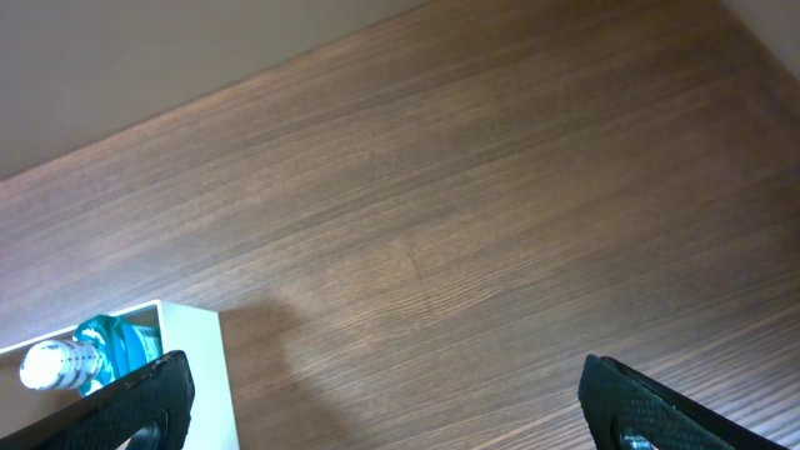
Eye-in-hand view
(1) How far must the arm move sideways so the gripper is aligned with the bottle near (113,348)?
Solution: left 22.0 centimeters
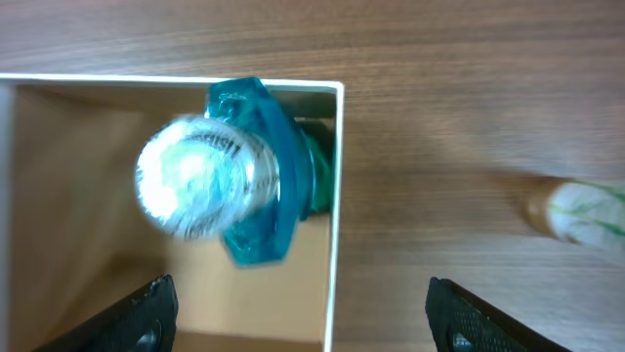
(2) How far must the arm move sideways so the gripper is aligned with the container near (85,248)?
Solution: left 16.9 centimeters
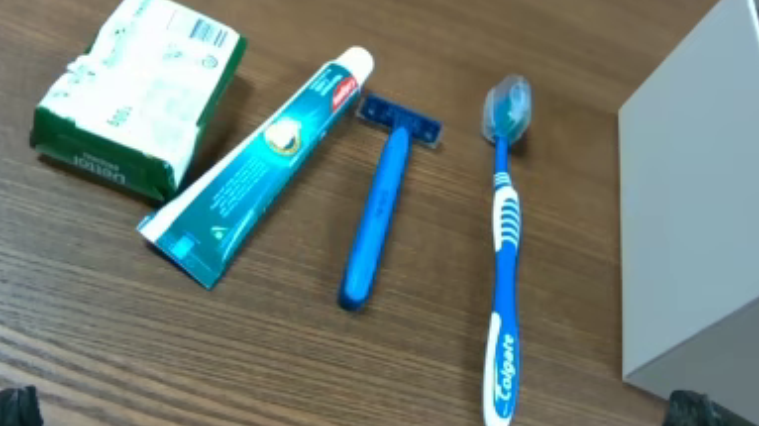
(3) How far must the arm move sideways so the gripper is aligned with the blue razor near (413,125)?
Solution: right 2.8 centimeters
